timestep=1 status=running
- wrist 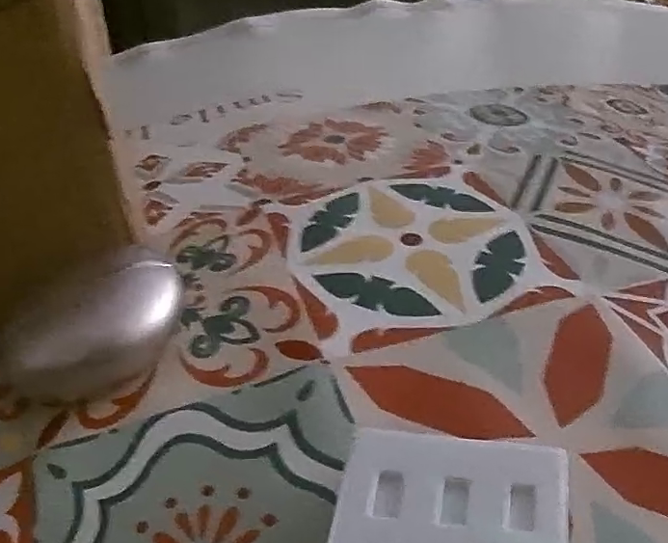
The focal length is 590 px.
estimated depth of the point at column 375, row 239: 0.217 m
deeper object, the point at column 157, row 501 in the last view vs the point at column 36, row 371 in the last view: the point at column 36, row 371 in the last view
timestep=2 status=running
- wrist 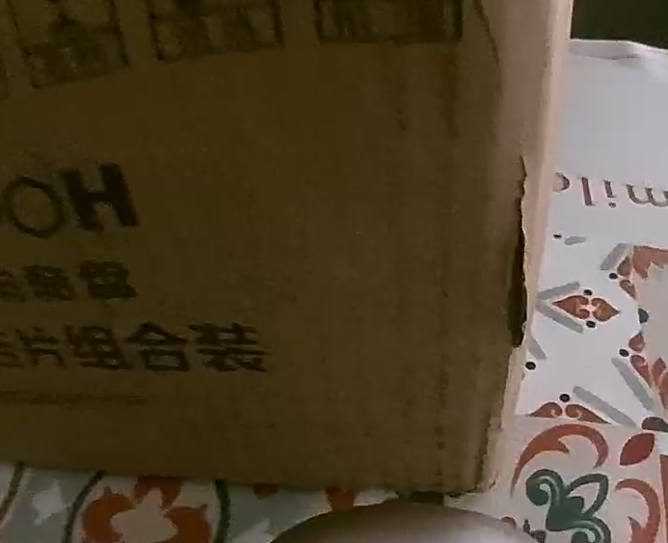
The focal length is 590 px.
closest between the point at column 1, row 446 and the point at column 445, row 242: the point at column 445, row 242
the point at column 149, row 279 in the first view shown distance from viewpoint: 0.175 m
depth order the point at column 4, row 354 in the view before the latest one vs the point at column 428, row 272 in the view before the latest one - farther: the point at column 428, row 272 in the view before the latest one
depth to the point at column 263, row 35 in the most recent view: 0.070 m
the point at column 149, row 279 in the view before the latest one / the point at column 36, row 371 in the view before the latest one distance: 0.045 m
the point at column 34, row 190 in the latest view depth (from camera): 0.090 m
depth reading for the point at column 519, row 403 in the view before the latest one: 0.150 m
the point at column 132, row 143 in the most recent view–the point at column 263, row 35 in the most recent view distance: 0.026 m
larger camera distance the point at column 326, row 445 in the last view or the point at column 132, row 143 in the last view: the point at column 326, row 445 in the last view
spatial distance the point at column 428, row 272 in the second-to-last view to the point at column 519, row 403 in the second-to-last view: 0.062 m
